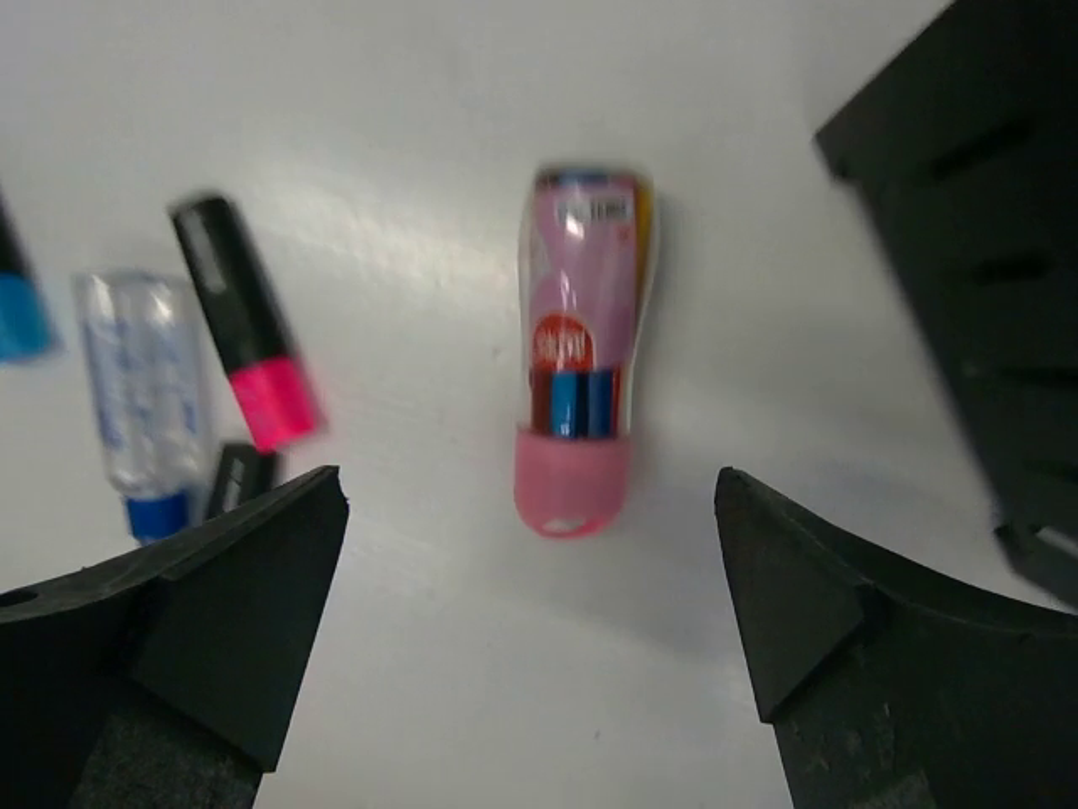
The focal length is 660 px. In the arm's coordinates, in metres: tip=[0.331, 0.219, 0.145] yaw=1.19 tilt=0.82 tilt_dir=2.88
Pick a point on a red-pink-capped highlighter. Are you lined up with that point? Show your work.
Red-pink-capped highlighter: at (241, 310)
Where the gripper would land if lowered vertically: (565, 442)
Error right in the picture ~ -0.133 m
Error up in the picture ~ 0.047 m
Picture right, in the arm's axes = (cos(yaw), sin(yaw)) = (cos(1.19), sin(1.19)) = (0.372, 0.928)
Picture up, in the arm's axes = (-sin(yaw), cos(yaw)) = (-0.928, 0.372)
Move = error right * picture right + error up * picture up = -0.133 * (0.372, 0.928) + 0.047 * (-0.928, 0.372) = (-0.093, -0.106) m
Target = tip + move = (0.331, 0.219) + (-0.093, -0.106) = (0.238, 0.113) m
Length of the move = sqrt((-0.093)**2 + (-0.106)**2) = 0.141 m
Lined up (within 0.02 m)? 0.141 >= 0.02, so no
